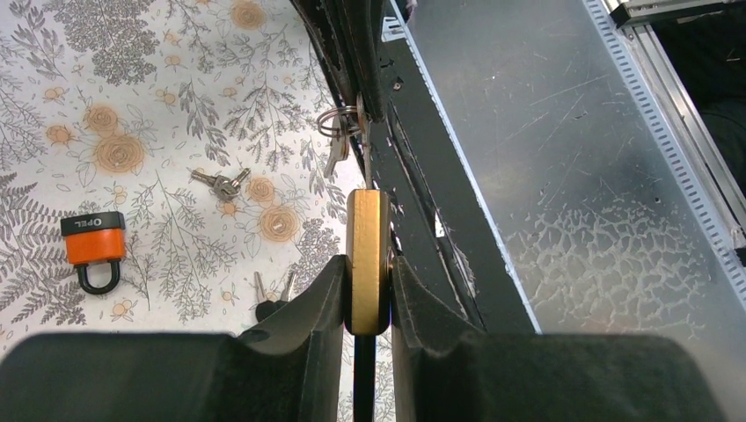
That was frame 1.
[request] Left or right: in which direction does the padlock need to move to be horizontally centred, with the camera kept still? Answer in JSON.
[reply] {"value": "right"}
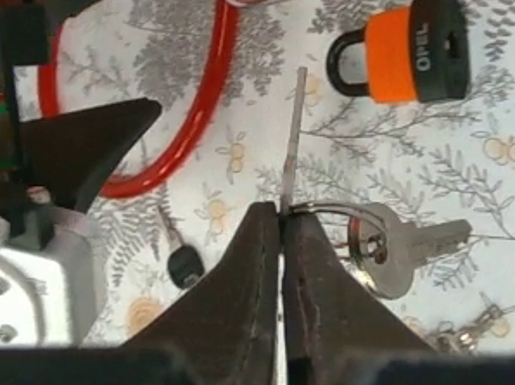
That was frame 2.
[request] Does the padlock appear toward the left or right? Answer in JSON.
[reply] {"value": "right"}
